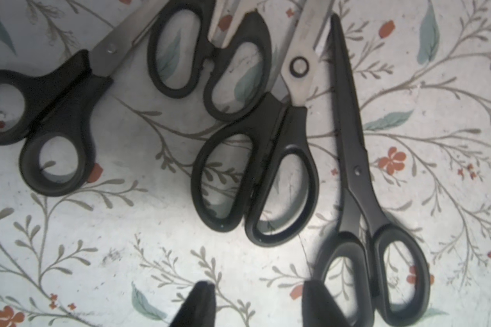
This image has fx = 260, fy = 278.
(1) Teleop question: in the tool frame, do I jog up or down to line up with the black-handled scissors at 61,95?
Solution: Up.
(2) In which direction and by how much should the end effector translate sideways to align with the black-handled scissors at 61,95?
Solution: Left by 0.092 m.
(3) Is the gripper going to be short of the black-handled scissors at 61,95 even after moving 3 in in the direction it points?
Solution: No.
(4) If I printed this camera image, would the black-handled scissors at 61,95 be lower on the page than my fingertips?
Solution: No.
